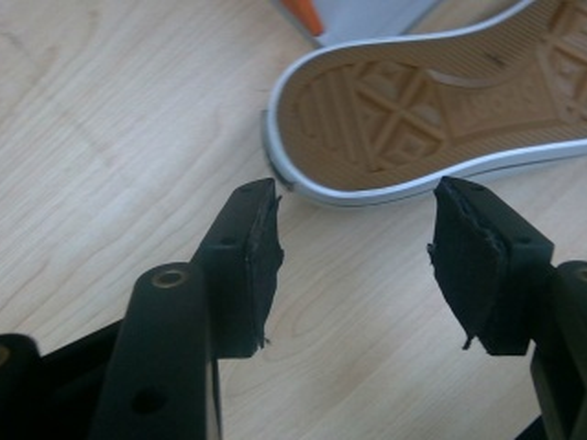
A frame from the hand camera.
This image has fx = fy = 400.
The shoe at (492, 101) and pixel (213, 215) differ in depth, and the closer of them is the shoe at (492, 101).
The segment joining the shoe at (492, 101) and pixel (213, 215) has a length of 159 millimeters.
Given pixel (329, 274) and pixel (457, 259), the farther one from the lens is pixel (329, 274).
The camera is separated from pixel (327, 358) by 228 millimeters.
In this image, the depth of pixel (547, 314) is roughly 73 millimeters.
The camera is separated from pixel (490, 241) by 80 millimeters.
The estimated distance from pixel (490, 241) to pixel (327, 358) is 167 millimeters.
